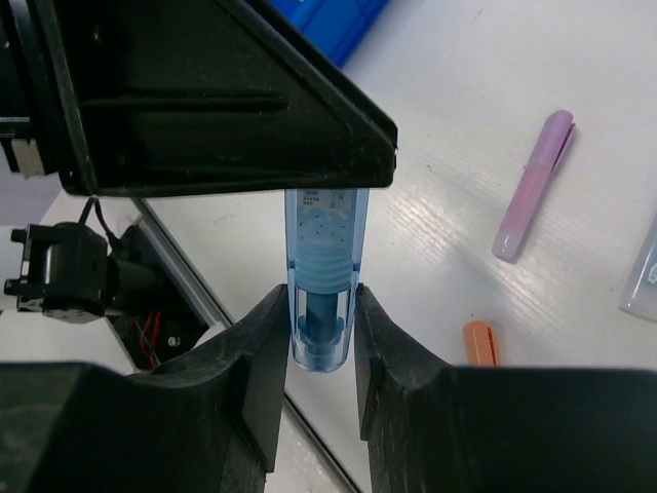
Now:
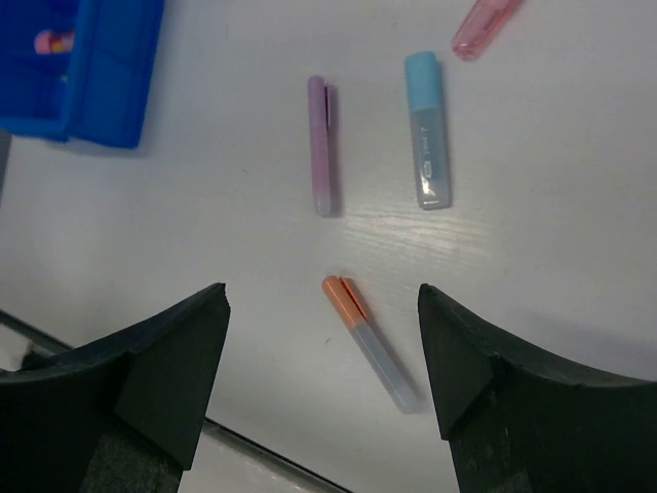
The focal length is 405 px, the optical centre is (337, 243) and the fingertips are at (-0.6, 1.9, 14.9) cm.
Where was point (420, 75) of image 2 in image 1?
out of view
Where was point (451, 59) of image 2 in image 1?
out of view
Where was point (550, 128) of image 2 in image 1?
out of view
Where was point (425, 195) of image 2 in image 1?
[632, 298]
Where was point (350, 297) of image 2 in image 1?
[491, 351]
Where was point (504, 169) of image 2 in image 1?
out of view
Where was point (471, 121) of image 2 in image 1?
out of view
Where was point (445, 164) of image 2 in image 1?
out of view
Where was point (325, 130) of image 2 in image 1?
[548, 172]
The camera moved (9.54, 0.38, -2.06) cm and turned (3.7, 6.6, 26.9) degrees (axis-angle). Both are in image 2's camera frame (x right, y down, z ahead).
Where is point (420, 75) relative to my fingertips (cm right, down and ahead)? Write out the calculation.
Match in image 1: out of view, so can't triangulate
Estimated depth ≈ 30.0 cm
Right of the camera ≈ 6.2 cm
Down from the camera ≈ -12.6 cm
Offset = (right, down, depth) - fingertips = (6.2, -12.6, 30.0) - (-0.6, 1.9, 14.9) = (6.8, -14.5, 15.1) cm
If I closed now, would that point be between the fingertips? no
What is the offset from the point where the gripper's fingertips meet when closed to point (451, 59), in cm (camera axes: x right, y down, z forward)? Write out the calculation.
Match in image 1: out of view, so can't triangulate
Estimated depth ≈ 30.7 cm
Right of the camera ≈ 8.7 cm
Down from the camera ≈ -14.2 cm
Offset = (right, down, depth) - fingertips = (8.7, -14.2, 30.7) - (-0.6, 1.9, 14.9) = (9.3, -16.1, 15.8) cm
If I closed now, would that point be between the fingertips? no
